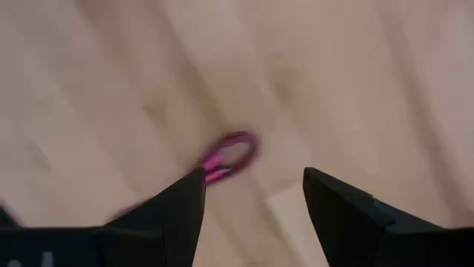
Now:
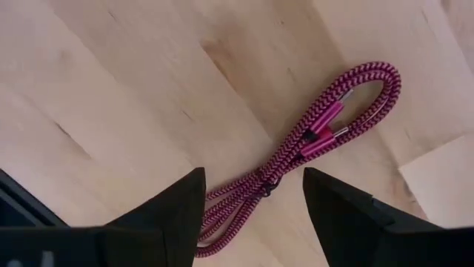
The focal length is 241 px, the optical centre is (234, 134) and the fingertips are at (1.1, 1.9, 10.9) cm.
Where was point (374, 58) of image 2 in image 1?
[248, 123]
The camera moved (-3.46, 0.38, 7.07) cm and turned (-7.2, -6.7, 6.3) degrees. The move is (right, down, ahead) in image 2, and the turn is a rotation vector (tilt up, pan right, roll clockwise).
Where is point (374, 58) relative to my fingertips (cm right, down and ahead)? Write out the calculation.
Same point in image 1: (248, 123)
Lens distortion: small
With the camera's turn undone = (248, 123) rotated by (7.2, 6.7, -6.3) degrees = (274, 89)
Shift in x = 274 − 374 = -100 px
Pixels from centre = 274 − 234 = 40 px
Depth = (focal length × move right − pixels from centre × move ahead) / shift = (241 × (-3.46) − 40 × 7.07) / (-100) = (-833.86 − 282.8) / (-100) = -1116.66 / (-100) = 11.2 cm
Right of the camera = (x − centre x) × depth / focal length = (374 − 234) × 11.2 / 241 = 6.5 cm
Down from the camera = (y − centre y) × depth / focal length = (58 − 134) × 11.2 / 241 = -3.5 cm
Offset = (right, down, depth) − fingertips = (6.5, -3.5, 11.2) − (1.1, 1.9, 10.9) = (5.4, -5.4, 0.3) cm
Between the fingers? no
